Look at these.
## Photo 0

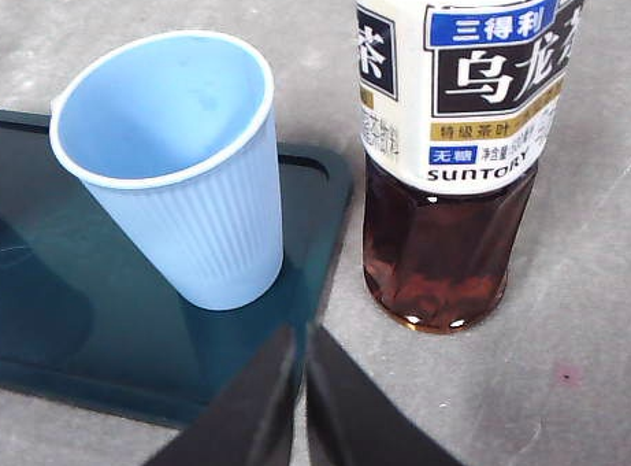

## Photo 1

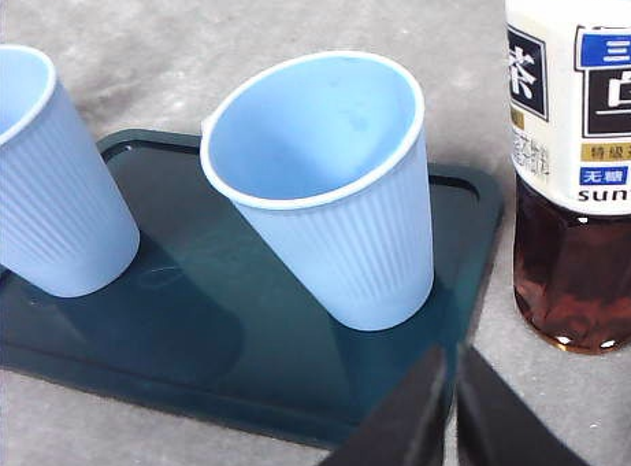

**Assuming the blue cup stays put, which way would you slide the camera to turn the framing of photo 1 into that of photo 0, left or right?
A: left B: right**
B

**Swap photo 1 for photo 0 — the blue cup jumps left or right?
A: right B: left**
B

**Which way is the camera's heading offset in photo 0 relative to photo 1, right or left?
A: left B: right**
B

